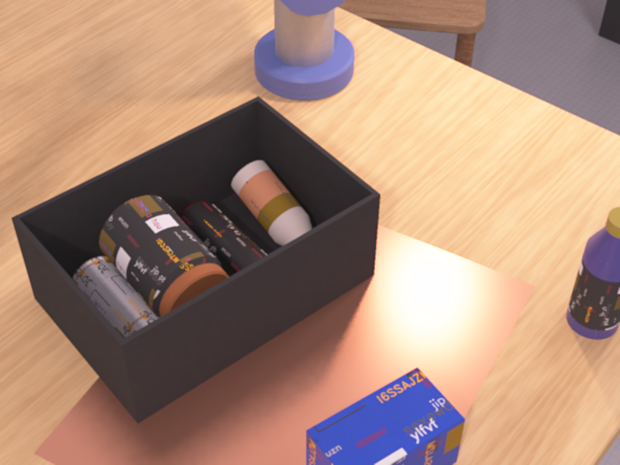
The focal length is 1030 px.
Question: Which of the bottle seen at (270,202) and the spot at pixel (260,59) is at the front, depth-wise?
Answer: bottle seen at (270,202)

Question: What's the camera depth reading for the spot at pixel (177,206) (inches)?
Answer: 44.7

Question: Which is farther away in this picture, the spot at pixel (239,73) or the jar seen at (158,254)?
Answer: spot at pixel (239,73)

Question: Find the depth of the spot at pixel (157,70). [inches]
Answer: 53.3

